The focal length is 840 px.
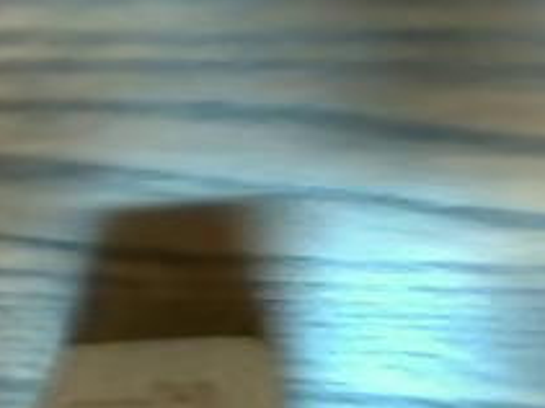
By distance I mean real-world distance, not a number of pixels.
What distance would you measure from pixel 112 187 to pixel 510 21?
0.162 ft

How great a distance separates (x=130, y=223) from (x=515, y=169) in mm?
46

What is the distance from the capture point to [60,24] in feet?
0.31

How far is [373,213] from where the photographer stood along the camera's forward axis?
100 mm

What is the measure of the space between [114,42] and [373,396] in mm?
57

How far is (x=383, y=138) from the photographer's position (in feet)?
0.32

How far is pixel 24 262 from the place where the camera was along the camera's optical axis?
10.8 centimetres

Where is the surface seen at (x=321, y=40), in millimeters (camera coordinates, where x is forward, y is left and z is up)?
(92, -5, 18)

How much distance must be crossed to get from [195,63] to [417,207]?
3.1 centimetres

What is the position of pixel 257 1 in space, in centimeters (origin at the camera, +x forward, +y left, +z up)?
(9.0, 0.2, 2.2)

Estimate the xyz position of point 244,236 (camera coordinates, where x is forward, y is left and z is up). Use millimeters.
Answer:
(104, 4, -4)

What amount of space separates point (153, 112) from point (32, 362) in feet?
0.14

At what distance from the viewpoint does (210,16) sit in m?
0.09

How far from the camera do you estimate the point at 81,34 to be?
0.307ft

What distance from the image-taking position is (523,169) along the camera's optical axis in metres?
0.10

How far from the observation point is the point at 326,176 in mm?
99

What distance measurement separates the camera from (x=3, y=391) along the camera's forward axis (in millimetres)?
119
